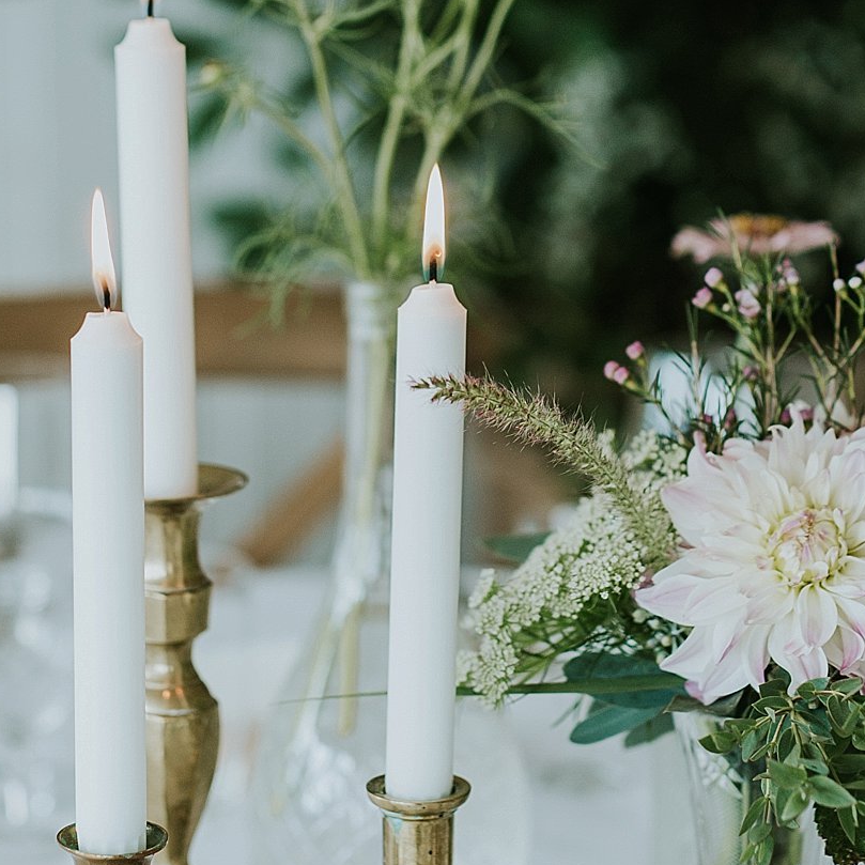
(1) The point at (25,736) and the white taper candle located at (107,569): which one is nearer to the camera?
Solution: white taper candle located at (107,569)
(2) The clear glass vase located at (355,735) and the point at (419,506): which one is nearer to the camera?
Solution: point at (419,506)
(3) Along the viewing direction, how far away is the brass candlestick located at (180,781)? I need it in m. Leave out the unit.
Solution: 1.049
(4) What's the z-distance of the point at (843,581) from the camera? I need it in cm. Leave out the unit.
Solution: 93.6
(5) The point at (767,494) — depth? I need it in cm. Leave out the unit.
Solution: 94.5
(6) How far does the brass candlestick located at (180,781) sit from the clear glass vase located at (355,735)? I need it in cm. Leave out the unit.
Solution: 8.7
